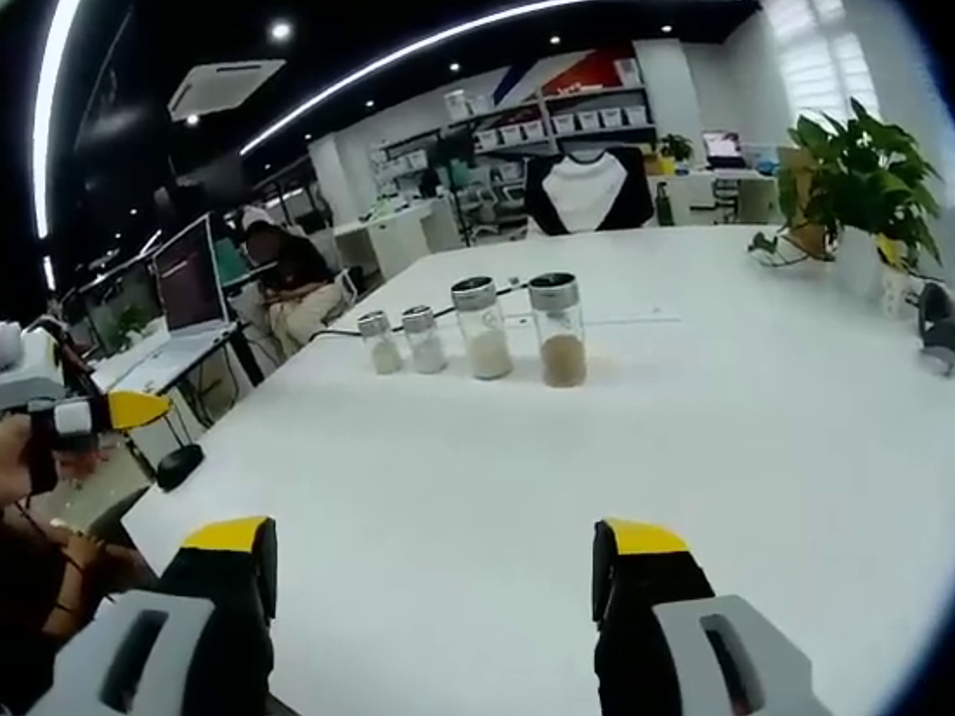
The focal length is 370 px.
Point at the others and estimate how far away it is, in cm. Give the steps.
Position in the image: (484, 328)
Edges: (469, 277), (493, 379)
Size in the image = √((493 − 469)² + (379 − 277)²) = 105 px
True size ≈ 13.1 cm
Distance from the camera = focal length × true size ÷ size in the image = 370 × 13.1 ÷ 105 = 46.2 cm
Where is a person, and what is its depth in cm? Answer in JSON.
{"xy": [292, 266], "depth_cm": 215.8}
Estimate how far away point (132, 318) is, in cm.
228.9
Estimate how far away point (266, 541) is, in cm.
8.9
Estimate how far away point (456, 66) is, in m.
3.90
